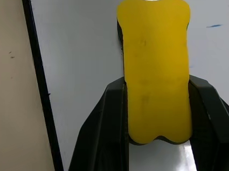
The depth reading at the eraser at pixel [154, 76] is 8.9 cm.
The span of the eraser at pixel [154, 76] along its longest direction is 6.1 cm.
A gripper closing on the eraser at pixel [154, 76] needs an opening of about 2.7 cm.
